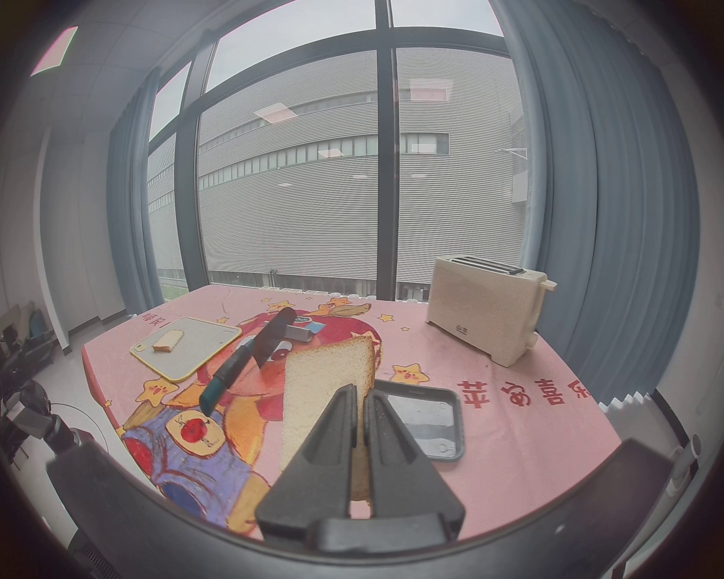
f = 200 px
> Which one's nearer, the point at (187, 260) or the point at (236, 176)?
point at (236, 176)
> What's farther from the viewpoint: the point at (451, 442) or the point at (455, 407)?
point at (455, 407)
> For my depth test, please say which of the point at (400, 411) and the point at (239, 312) is the farther object.
point at (239, 312)
> What's the camera's distance to the point at (387, 405) (millimetres)? Roughly is fine.
76
